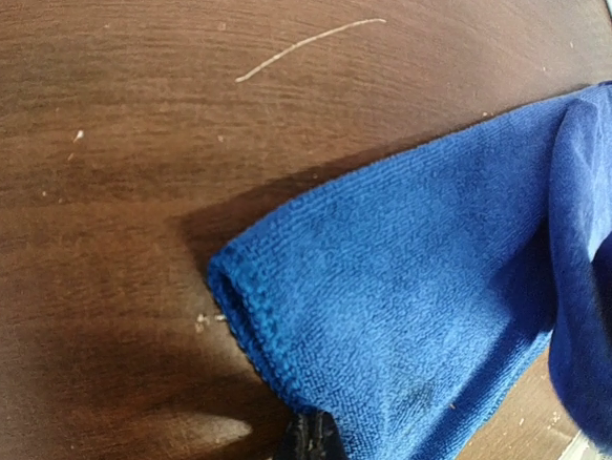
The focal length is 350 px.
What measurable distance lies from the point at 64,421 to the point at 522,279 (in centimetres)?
17.1

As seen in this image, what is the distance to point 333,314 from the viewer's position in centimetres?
8.7

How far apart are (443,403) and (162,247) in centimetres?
11.4

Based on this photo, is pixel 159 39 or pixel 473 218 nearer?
pixel 159 39

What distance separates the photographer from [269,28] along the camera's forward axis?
0.079m

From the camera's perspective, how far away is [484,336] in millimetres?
125

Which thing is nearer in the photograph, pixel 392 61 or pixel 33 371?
pixel 33 371

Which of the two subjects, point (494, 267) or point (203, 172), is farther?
point (494, 267)

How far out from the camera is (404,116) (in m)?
0.102

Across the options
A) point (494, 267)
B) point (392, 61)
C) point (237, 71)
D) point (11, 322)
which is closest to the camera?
point (11, 322)

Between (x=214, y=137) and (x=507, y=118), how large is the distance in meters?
0.117

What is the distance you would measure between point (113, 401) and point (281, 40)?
97 mm

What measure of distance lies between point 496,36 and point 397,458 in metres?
0.181

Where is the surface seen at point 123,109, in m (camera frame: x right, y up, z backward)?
(-0.038, 0.026, -0.065)

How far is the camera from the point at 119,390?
0.222 ft

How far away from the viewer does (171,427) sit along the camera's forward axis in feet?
0.243

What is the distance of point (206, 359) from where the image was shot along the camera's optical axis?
7.8 cm

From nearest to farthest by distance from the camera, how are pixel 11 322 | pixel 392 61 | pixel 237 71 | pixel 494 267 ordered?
1. pixel 11 322
2. pixel 237 71
3. pixel 392 61
4. pixel 494 267

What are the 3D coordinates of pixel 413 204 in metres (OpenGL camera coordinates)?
(0.031, 0.008, -0.099)

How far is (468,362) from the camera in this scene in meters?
0.122

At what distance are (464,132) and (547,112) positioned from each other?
0.263 ft

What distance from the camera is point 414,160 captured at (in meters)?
0.098

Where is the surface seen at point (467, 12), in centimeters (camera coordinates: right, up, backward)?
(6.7, 9.1, -11.8)
